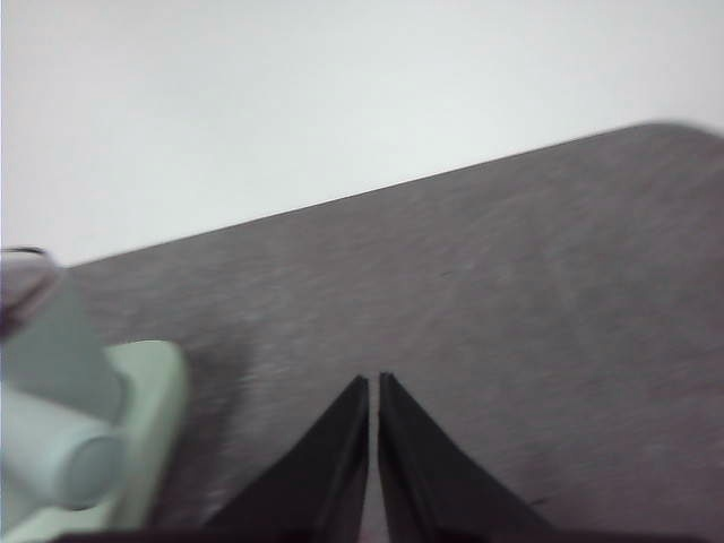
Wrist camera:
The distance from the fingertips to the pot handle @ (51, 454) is 5.1 in.
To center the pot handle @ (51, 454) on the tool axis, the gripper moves 4.4 in to the left and 2.1 in down.
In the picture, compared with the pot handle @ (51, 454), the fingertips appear higher.
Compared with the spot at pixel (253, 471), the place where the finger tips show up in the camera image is higher.
